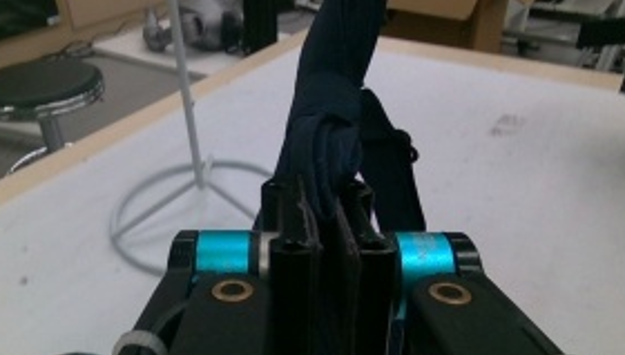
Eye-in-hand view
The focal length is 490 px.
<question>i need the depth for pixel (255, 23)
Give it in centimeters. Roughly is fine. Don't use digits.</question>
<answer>two hundred fifty-three centimetres</answer>
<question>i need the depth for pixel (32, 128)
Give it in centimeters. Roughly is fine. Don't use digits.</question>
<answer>one hundred seventy-two centimetres</answer>
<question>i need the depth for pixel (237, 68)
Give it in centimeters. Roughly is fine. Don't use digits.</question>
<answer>sixty-seven centimetres</answer>
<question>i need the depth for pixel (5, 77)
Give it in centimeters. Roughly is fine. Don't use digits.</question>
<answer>one hundred sixteen centimetres</answer>
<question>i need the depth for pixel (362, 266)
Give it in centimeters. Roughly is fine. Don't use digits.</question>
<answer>eight centimetres</answer>
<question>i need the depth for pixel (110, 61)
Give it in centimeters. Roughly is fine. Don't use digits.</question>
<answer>two hundred forty-eight centimetres</answer>
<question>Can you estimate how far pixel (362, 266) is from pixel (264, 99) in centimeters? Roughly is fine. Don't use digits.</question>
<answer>forty-five centimetres</answer>
